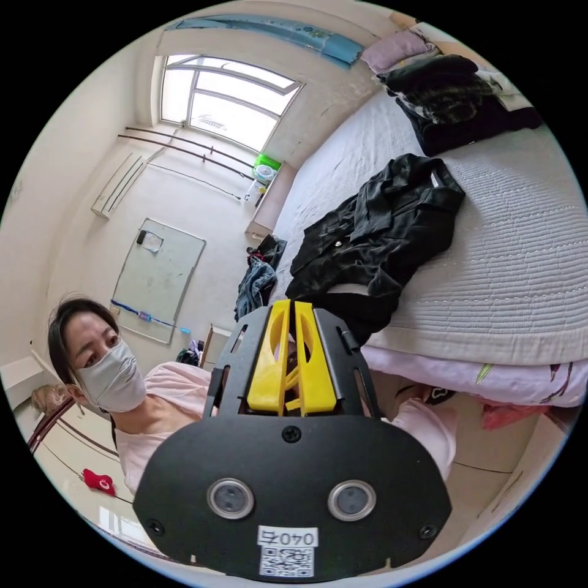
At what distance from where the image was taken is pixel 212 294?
7.338 ft

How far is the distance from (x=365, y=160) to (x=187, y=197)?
2.56 meters

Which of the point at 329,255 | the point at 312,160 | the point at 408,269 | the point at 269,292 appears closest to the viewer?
the point at 408,269

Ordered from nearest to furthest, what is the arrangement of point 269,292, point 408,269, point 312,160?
1. point 408,269
2. point 269,292
3. point 312,160

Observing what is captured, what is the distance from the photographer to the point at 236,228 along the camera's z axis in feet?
7.86

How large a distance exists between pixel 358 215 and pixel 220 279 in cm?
214.2

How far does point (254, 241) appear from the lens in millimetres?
2519

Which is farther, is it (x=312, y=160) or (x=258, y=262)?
(x=312, y=160)

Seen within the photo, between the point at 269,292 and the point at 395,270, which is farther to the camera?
the point at 269,292

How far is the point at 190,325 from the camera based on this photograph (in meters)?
2.08

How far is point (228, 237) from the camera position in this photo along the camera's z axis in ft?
7.69

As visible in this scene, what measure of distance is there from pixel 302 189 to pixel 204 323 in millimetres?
2089

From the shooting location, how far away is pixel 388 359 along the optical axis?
36.7 centimetres

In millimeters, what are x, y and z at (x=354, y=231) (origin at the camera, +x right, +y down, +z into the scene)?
(221, -259, 591)

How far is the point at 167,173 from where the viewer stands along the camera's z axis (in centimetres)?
185.5

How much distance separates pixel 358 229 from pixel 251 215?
2.40 metres

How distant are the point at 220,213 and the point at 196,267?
0.91m

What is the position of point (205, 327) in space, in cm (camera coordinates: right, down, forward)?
(-124.3, 37.2, 216.9)

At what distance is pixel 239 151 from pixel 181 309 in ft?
9.42

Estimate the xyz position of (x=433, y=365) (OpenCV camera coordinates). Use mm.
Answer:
(278, 129, 265)

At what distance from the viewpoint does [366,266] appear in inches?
19.17

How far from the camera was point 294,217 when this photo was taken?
1480 millimetres

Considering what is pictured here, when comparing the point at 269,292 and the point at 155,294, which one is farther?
the point at 155,294
